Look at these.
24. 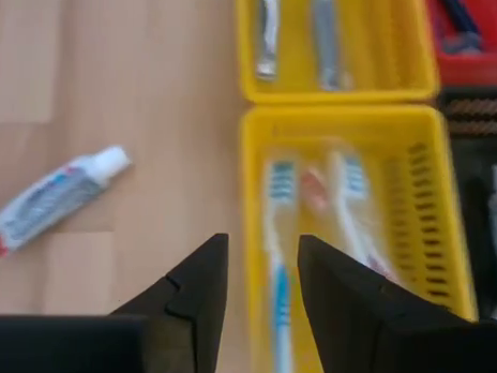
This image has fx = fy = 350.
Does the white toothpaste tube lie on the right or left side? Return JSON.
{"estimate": "left"}
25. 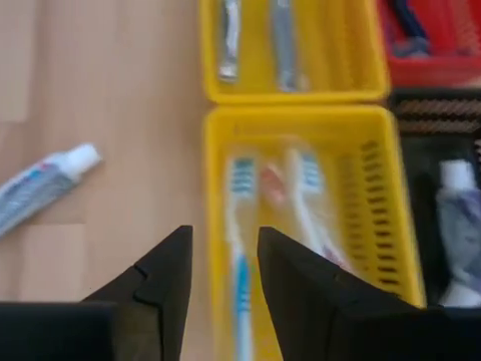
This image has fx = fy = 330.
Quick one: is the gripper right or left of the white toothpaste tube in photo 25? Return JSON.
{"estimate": "right"}
